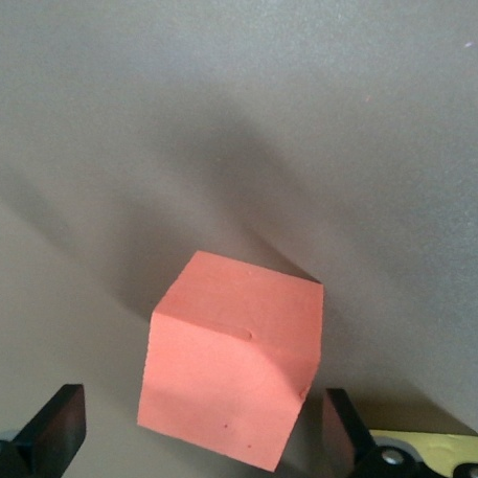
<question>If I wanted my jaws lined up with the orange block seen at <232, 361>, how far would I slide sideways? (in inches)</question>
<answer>0.4 inches right</answer>
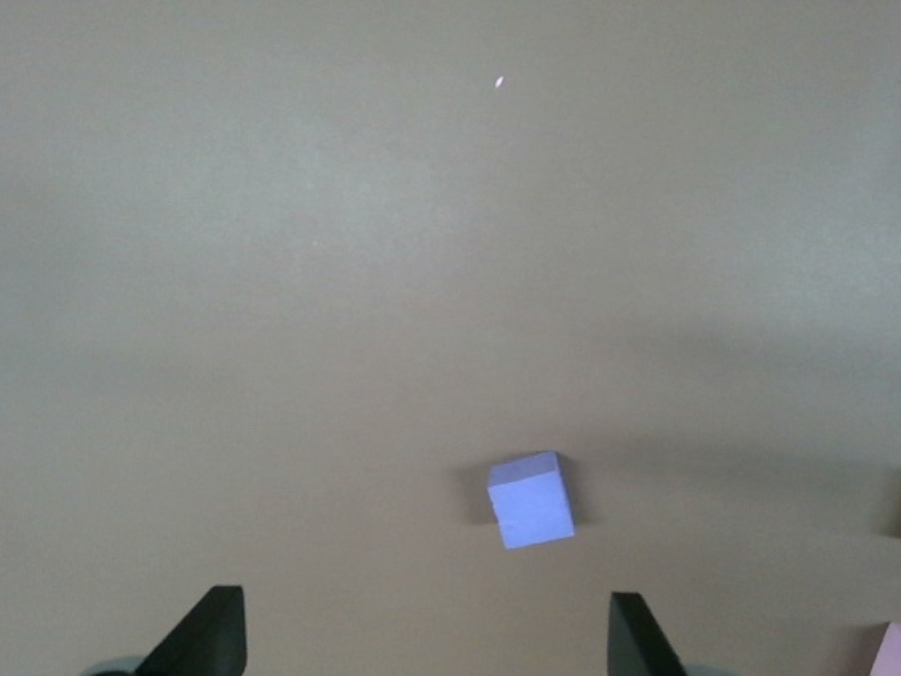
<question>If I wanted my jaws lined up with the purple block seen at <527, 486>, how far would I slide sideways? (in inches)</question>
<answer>2.4 inches right</answer>
